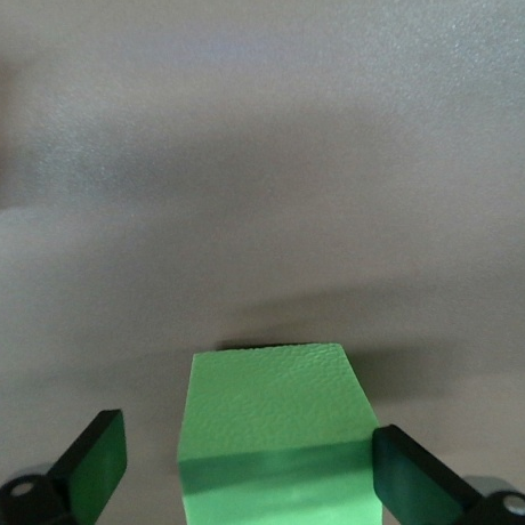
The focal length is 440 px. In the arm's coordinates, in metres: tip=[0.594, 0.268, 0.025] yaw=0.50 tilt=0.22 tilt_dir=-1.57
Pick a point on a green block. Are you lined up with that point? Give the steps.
Green block: pixel (280, 422)
Spot straight below the gripper: (255, 413)
Offset right in the picture ~ 0.012 m
Offset up in the picture ~ 0.014 m (measured in the arm's xy plane; from this camera angle, the point appears below the landing spot)
Picture right, in the arm's axes = (cos(yaw), sin(yaw)) = (cos(0.50), sin(0.50)) = (0.878, 0.479)
Picture up, in the arm's axes = (-sin(yaw), cos(yaw)) = (-0.479, 0.878)
Move = offset right * picture right + offset up * picture up = 0.012 * (0.878, 0.479) + 0.014 * (-0.479, 0.878) = (0.004, 0.018) m
Target = tip + move = (0.594, 0.268) + (0.004, 0.018) = (0.598, 0.286) m
Distance to move = sqrt(0.004**2 + 0.018**2) = 0.018 m
Lined up (within 0.02 m)? 0.018 < 0.02, so yes
